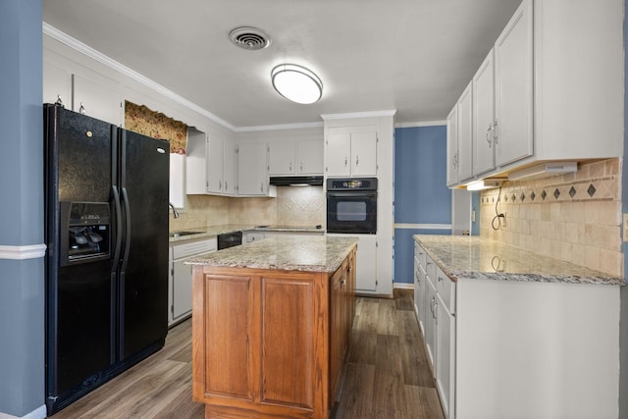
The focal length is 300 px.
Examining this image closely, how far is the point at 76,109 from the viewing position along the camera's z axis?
90.6 inches

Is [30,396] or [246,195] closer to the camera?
[30,396]

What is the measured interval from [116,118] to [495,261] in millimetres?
3088

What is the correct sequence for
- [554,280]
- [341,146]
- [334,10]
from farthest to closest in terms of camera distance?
[341,146], [334,10], [554,280]

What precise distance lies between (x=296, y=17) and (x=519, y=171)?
1.72 meters

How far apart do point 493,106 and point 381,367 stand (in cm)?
197

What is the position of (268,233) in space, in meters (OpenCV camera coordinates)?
(-0.65, 0.34, 4.35)

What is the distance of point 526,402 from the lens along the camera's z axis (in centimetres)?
141

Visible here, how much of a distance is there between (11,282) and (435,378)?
259cm

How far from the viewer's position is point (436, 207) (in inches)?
176

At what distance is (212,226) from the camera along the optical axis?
15.3 ft

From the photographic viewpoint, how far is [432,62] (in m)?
2.65

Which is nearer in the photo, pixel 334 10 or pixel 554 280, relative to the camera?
pixel 554 280

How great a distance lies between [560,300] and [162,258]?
268 centimetres

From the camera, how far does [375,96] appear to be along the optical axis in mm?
3459

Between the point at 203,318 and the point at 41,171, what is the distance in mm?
1262

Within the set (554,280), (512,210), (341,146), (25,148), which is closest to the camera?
(554,280)

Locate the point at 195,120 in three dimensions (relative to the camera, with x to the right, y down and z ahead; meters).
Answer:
(-1.49, -1.12, 3.81)

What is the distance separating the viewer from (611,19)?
51.1 inches

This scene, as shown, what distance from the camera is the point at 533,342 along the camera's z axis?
1.41 metres

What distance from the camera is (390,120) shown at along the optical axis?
13.0ft

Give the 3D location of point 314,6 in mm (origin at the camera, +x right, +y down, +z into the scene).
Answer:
(3, -1293, 1931)

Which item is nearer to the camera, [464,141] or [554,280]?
[554,280]
